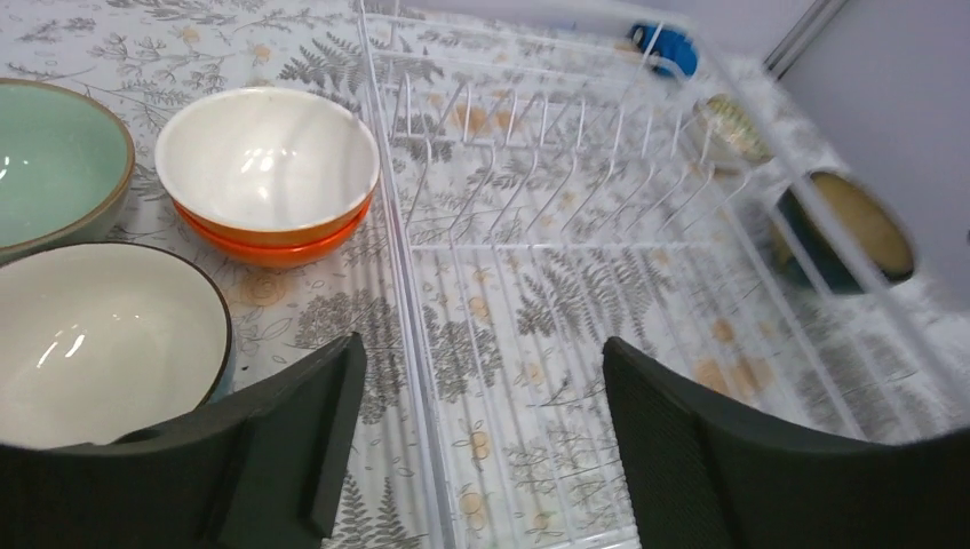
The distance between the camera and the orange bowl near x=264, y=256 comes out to 27 cm.
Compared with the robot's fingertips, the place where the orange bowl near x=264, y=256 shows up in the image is higher.
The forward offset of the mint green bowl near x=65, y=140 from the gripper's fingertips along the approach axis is 16 cm.
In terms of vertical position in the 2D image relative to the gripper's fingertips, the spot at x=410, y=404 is further down.
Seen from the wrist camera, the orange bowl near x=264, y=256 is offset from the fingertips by 12 cm left.
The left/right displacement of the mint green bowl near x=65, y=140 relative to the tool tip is 24 cm left.
